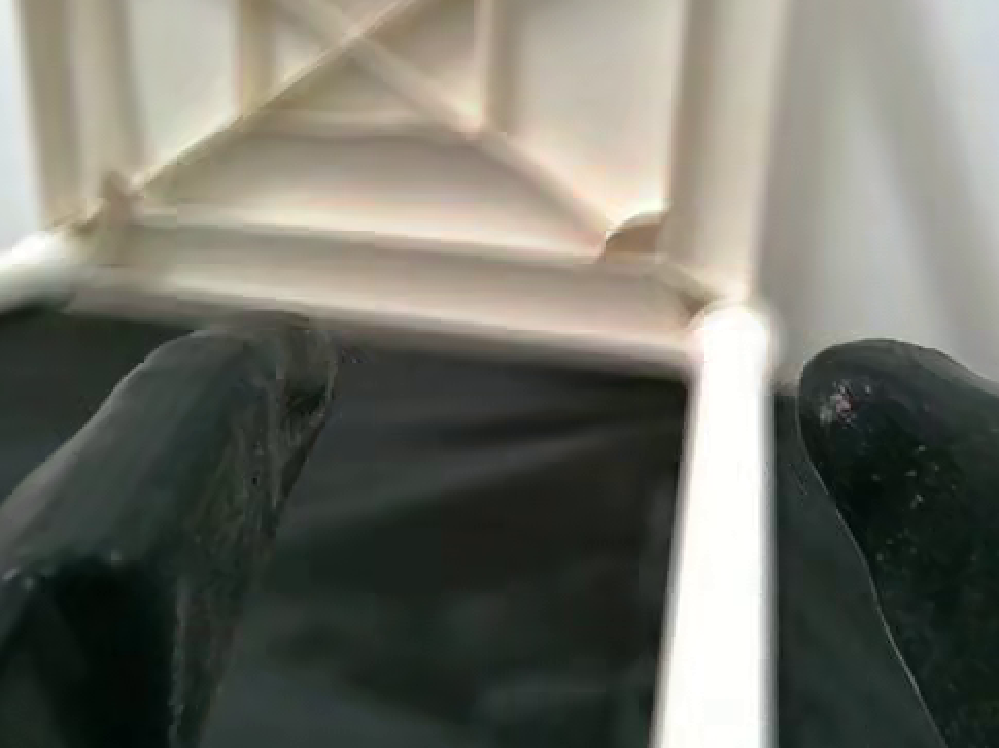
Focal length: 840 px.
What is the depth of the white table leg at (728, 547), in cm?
24.6
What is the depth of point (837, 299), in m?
0.484
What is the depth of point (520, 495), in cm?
31.9
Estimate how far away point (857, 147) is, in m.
0.471
